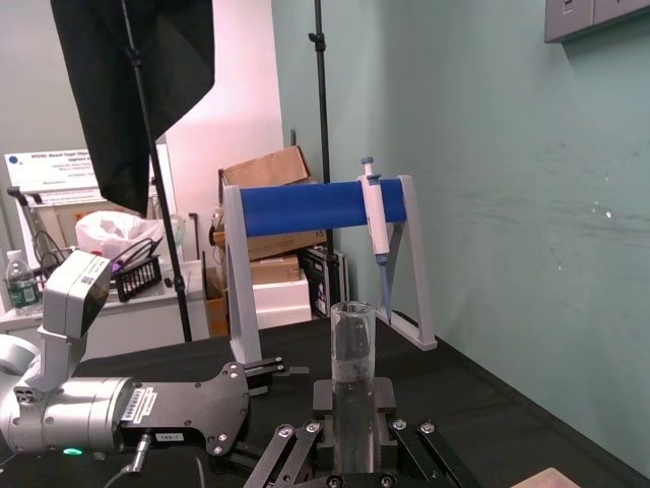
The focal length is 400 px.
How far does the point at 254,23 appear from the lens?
2.518 m

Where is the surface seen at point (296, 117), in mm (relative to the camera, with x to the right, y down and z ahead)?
(-192, -776, 2330)

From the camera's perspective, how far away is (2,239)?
7.636ft

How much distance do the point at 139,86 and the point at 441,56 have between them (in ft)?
2.515

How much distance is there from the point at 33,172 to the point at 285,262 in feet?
5.696

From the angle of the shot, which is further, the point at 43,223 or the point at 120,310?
the point at 43,223

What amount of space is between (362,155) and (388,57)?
1.230ft

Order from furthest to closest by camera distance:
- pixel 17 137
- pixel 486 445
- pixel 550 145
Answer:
1. pixel 17 137
2. pixel 550 145
3. pixel 486 445

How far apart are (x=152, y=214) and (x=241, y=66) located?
4.616ft

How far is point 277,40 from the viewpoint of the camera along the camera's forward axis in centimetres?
248.9

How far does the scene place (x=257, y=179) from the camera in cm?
176.5

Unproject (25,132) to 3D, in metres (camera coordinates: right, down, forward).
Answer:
(-1.761, -0.684, 2.301)

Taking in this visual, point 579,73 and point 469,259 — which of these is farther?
point 469,259

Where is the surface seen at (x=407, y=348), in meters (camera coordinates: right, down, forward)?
(0.129, 0.160, 0.655)

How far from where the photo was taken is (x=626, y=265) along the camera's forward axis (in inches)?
25.28

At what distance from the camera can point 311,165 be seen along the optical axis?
217.7 centimetres

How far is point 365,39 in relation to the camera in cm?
138.4

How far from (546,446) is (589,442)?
46 mm

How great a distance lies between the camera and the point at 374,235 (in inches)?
23.68

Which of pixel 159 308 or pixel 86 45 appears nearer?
pixel 86 45

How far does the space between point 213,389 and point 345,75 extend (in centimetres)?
148.3

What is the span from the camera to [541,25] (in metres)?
0.728

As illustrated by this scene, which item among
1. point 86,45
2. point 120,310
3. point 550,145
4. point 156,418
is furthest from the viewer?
point 120,310
